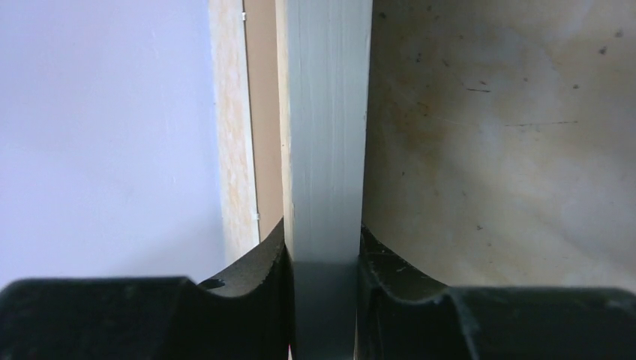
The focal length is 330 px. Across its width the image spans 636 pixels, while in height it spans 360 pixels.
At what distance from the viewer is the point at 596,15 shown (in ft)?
0.34

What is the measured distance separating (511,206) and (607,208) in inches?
1.33

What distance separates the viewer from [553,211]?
12.5 cm

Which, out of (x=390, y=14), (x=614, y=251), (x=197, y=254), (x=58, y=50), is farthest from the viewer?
(x=197, y=254)

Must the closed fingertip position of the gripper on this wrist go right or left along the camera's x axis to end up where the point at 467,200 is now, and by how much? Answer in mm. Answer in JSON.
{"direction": "right", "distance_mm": 70}

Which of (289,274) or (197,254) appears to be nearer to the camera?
(289,274)

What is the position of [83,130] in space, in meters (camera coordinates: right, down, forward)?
(-0.412, -0.085, 0.551)

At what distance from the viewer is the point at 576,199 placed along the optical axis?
4.62 inches

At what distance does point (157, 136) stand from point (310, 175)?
2.026 feet

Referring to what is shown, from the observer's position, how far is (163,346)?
30 millimetres

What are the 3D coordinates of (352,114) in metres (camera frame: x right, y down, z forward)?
(0.007, -0.017, 0.083)

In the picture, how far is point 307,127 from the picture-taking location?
0.08 meters

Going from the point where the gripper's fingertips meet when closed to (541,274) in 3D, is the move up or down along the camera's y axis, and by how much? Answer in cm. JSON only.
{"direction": "down", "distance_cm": 2.0}

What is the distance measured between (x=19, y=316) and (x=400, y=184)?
0.18m

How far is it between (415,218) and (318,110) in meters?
0.13

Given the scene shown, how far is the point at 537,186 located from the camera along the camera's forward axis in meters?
0.13

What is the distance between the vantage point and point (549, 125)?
121 mm

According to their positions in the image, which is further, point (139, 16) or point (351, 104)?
point (139, 16)

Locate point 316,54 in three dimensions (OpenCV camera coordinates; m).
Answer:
(-0.002, -0.030, 0.077)

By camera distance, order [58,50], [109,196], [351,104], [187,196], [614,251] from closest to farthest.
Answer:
1. [351,104]
2. [614,251]
3. [58,50]
4. [109,196]
5. [187,196]

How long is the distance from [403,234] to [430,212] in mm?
30

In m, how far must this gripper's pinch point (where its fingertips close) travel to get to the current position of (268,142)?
0.25

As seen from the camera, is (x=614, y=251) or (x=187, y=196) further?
(x=187, y=196)

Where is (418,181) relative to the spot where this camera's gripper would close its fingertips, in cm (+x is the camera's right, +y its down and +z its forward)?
(5.4, -1.9, 3.5)

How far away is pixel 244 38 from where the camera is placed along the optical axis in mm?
398

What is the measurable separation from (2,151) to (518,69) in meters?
0.70

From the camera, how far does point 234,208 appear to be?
615 mm
